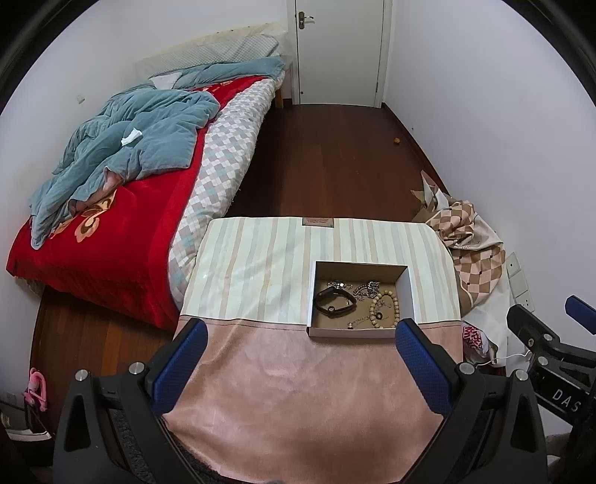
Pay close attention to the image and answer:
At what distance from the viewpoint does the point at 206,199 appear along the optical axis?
1.879 feet

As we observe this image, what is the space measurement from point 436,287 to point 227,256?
46.6cm

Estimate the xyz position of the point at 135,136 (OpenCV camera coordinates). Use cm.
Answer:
(-60.9, -43.4, 60.0)

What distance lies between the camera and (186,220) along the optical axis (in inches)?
20.08

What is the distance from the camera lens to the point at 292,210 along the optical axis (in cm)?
117.1

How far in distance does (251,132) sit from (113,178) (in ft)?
1.870

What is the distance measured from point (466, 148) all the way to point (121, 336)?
1.981 meters

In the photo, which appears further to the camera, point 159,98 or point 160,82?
point 160,82

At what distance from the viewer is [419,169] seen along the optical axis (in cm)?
137.3

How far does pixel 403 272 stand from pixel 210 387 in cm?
41.5

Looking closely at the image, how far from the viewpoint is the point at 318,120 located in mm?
1759

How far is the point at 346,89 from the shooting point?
1.836m

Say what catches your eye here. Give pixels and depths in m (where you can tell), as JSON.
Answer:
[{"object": "wooden bead bracelet", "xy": [386, 308]}, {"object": "shut door", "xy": [339, 52]}, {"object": "shallow open cardboard box", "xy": [405, 294], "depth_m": 0.382}, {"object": "black wristband", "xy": [334, 301], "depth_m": 0.428}, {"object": "bed", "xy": [112, 209], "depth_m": 0.533}]

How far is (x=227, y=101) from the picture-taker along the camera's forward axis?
0.965 metres

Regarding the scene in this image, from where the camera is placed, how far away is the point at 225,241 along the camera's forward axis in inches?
20.10

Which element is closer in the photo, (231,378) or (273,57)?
(231,378)

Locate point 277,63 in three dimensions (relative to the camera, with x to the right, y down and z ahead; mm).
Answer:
(-179, -1493, 1336)

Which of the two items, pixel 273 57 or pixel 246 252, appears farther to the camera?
pixel 273 57
